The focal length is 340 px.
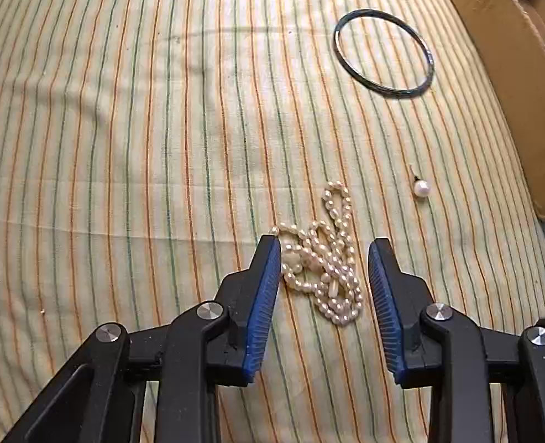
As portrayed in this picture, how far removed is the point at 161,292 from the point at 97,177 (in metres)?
0.06

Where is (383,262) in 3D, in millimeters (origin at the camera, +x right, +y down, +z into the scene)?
(34, 14, 103)

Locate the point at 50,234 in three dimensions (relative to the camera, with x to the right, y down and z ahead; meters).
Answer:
(-0.100, 0.011, 0.129)

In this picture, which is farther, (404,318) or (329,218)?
(329,218)

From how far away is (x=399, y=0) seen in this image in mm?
199

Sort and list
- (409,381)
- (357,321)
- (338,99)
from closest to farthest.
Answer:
(409,381)
(357,321)
(338,99)

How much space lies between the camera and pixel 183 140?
150 mm

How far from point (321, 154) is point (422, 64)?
0.340 ft

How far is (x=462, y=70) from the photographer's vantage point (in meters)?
0.20

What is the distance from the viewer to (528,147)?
7.07 inches

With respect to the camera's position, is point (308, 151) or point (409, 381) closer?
point (409, 381)

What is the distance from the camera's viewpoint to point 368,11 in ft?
0.62

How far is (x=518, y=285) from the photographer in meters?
0.17

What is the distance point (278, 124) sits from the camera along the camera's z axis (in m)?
0.16

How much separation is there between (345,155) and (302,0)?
0.11 meters

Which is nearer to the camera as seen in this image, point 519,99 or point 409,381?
point 409,381

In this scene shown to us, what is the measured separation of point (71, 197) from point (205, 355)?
104 millimetres

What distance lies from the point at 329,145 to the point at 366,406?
0.426 ft

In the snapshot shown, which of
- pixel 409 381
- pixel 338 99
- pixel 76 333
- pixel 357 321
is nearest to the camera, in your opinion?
pixel 409 381

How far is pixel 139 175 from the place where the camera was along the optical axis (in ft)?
0.47

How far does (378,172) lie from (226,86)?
89 millimetres

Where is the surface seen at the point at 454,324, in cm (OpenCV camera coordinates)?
(4.2, 2.7, 7.2)

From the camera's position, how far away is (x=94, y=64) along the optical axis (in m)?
0.15
